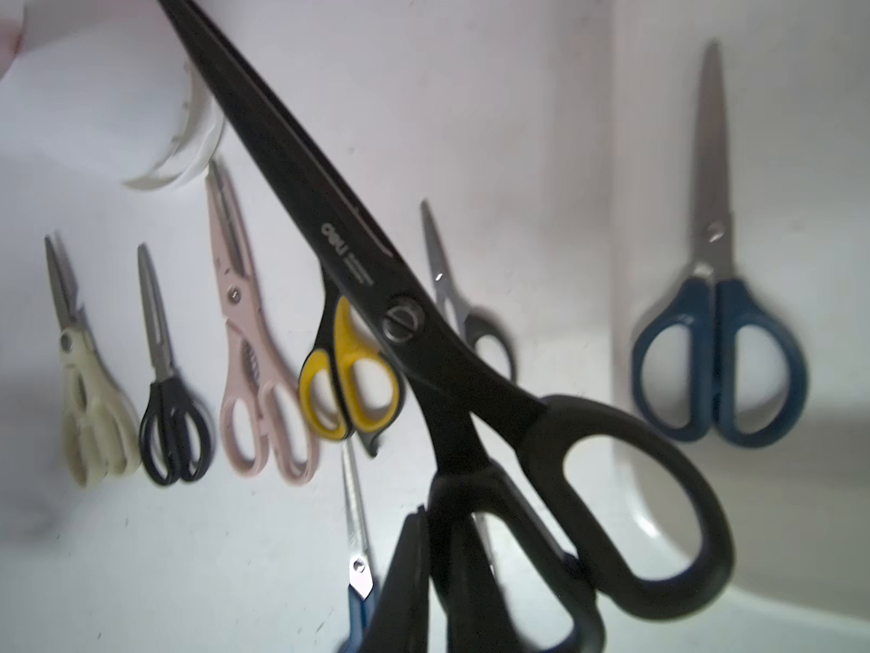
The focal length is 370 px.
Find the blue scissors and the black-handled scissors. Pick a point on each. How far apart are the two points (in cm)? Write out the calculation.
Blue scissors: pixel (714, 309), depth ~ 16.4 cm
Black-handled scissors: pixel (171, 466), depth ~ 26.8 cm
Offset in the image plane ~ 33.5 cm
Depth offset = 26.8 - 16.4 = 10.4 cm
Straight-line distance = sqrt(offset in the image plane**2 + depth offset**2) = sqrt(33.5**2 + 10.4**2) = 35.1 cm
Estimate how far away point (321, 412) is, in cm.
23.5
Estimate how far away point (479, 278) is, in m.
0.20
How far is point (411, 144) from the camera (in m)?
0.21
